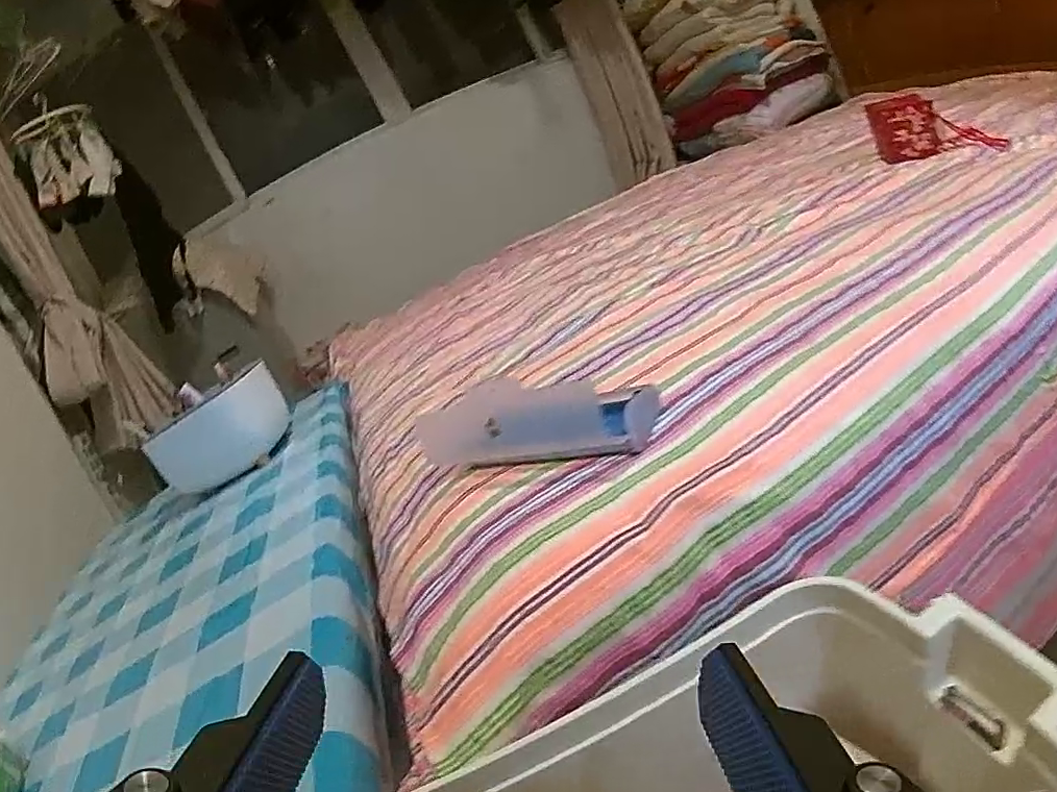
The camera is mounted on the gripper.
In terms of distance from the viewer, the pale blue case at pixel column 544, row 428 is, compared with the red pouch at pixel column 909, row 131, closer.
To reach the red pouch at pixel column 909, row 131, the pale blue case at pixel column 544, row 428 would have to move horizontally in the image, toward the right.
the on-screen vertical direction for getting the pale blue case at pixel column 544, row 428 to the red pouch at pixel column 909, row 131 is up
